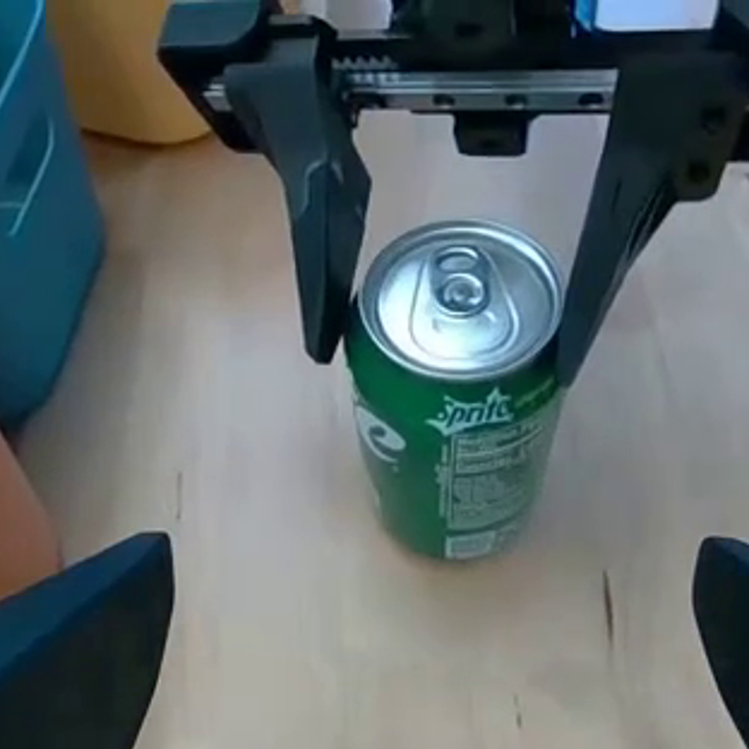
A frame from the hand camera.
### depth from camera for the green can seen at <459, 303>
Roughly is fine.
21 cm.

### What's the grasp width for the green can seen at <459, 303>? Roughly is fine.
6 cm.

